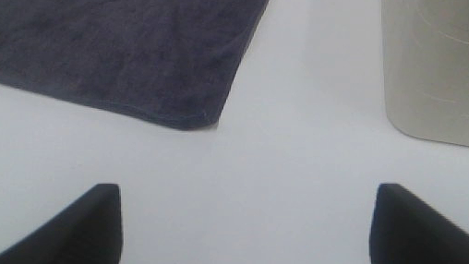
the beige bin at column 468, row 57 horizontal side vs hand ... right
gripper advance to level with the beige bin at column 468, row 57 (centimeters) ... 22.9
